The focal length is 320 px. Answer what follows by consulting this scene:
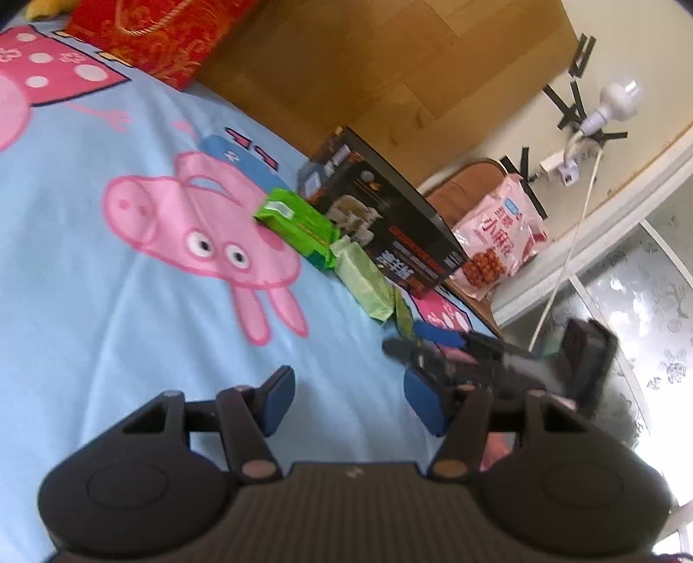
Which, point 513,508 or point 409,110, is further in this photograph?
point 409,110

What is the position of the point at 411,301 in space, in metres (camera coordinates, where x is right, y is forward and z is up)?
(0.065, 0.371, -0.003)

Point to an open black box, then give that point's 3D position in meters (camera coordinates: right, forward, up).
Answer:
(390, 230), at (0.035, 0.316, 0.068)

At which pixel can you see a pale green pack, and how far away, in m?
(364, 277), 0.264 m

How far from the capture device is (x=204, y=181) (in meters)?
0.21

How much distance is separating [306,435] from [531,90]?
22.75 inches

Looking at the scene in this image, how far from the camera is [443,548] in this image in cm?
3.8

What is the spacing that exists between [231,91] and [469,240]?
0.45 m

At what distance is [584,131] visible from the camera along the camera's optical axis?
1.261 feet

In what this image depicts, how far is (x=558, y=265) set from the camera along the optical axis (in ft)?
2.28

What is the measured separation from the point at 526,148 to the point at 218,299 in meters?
0.59

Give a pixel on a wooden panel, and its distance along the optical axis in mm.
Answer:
(367,74), 376 mm

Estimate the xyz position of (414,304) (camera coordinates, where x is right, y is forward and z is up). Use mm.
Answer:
(70, 375, -7)

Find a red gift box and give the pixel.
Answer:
[142, 35]

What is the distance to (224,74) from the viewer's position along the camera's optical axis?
0.34 metres

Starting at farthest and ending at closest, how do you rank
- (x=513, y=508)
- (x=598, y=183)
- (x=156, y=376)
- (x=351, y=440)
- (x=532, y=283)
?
1. (x=532, y=283)
2. (x=598, y=183)
3. (x=351, y=440)
4. (x=156, y=376)
5. (x=513, y=508)

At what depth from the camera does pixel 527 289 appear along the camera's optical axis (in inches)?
29.39

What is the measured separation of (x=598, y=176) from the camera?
55.8 cm

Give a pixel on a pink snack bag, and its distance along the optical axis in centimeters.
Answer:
[498, 242], 52.7 centimeters

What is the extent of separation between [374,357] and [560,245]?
689 mm

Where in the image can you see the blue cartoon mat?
(107, 303)

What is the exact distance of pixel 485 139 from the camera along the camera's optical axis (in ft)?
1.58

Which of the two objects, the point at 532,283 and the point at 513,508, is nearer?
the point at 513,508
